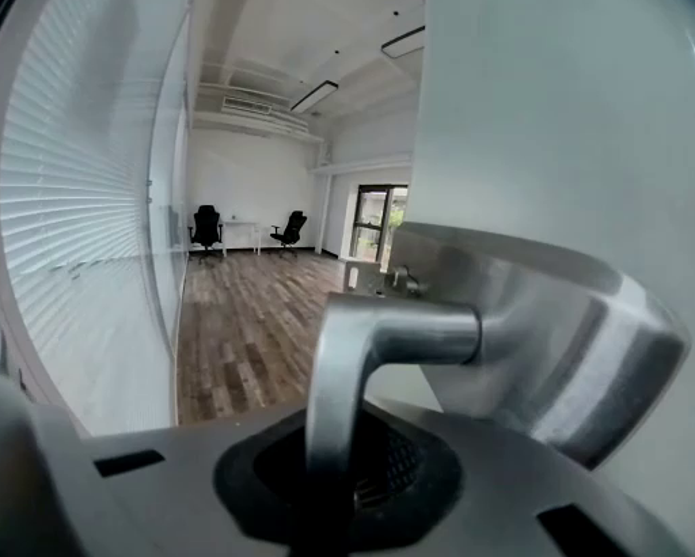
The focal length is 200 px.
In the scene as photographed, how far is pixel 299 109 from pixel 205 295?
3.551 meters

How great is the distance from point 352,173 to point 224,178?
3002mm

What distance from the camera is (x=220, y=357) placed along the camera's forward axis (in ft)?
4.581

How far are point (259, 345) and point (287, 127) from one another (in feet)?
15.573

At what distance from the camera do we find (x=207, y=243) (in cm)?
395.7

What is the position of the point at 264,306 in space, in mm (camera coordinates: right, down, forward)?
(-1012, 330, 2337)

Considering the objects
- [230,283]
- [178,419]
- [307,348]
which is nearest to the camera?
[178,419]

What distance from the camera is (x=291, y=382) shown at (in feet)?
4.262

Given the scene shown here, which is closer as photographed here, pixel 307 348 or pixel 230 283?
pixel 307 348

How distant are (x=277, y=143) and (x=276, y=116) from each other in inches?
29.94

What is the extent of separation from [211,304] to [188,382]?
4.171 feet

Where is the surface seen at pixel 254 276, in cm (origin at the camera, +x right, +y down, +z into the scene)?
(-158.9, -4.9, 329.4)

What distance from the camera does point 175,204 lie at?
2.207 m

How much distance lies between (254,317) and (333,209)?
12.999 feet

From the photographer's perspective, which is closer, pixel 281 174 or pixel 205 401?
pixel 205 401

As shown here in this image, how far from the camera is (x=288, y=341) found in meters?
1.755

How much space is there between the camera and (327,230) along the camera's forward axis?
5.533 m

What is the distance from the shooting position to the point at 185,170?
3.283m

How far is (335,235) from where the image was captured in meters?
5.301

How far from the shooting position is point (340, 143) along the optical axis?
464.9 centimetres

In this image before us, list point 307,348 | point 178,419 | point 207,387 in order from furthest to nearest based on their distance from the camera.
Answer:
point 307,348 → point 207,387 → point 178,419

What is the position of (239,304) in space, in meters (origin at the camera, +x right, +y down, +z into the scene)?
(-1.311, 0.310, 2.277)

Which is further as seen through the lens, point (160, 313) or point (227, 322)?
point (227, 322)
